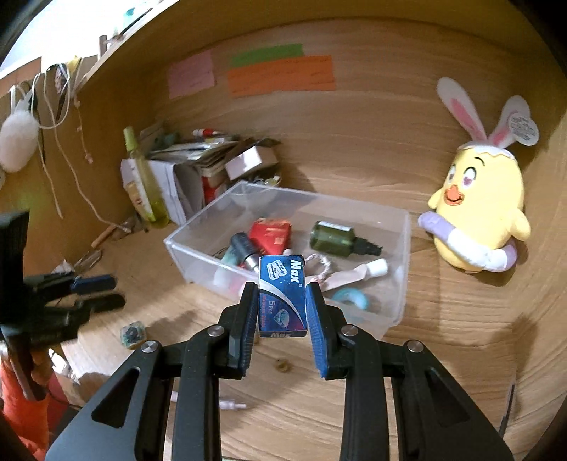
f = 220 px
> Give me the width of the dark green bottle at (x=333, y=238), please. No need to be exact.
0.04 m.
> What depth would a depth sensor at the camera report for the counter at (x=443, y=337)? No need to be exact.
0.17 m.
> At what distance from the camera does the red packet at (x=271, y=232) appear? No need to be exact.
0.31 m.
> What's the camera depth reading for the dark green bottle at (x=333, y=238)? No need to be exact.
0.27 m.
